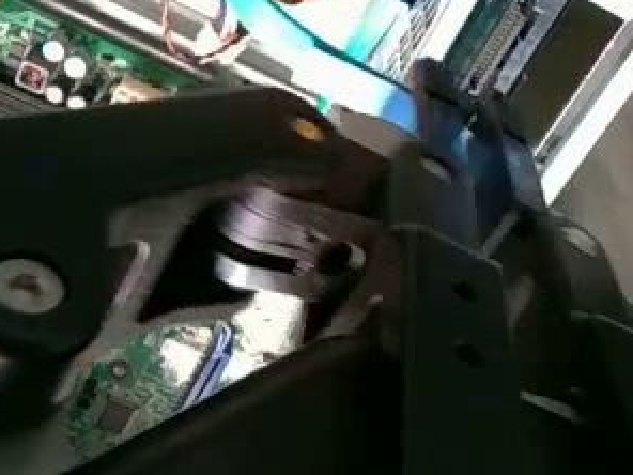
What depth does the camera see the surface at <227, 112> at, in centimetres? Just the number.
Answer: 10.8
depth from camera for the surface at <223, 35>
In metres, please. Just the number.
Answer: 0.312
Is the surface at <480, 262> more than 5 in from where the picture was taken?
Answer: no
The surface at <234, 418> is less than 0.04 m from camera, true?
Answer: no
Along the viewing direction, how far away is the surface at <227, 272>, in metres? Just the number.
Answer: 0.110
